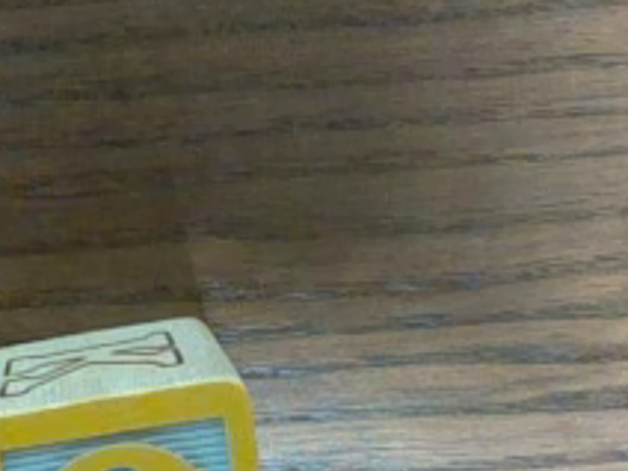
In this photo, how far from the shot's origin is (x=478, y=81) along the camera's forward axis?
0.130 metres

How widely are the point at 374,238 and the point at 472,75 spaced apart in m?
0.024

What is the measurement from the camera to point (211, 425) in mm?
95

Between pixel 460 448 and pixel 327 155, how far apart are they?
0.141ft

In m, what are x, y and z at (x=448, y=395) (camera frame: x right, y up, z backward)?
(0.017, -0.021, -0.133)

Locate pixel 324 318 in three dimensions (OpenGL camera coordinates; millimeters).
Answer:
(1, -11, -128)

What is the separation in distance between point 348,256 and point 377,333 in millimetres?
11

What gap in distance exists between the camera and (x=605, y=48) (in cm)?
13.3

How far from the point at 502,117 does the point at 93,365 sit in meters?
0.062

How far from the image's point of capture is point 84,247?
11.9 centimetres

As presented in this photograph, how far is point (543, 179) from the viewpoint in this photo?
133 millimetres

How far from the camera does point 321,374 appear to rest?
129 mm

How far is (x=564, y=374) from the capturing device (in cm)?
13.7

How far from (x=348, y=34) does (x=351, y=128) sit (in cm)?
1.2

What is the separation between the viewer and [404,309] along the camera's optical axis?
0.130 metres

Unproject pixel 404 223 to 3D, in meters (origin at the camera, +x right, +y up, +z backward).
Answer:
(0.011, 0.002, -0.129)

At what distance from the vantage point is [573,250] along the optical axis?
13.5 centimetres

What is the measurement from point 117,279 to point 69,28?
3.2 cm
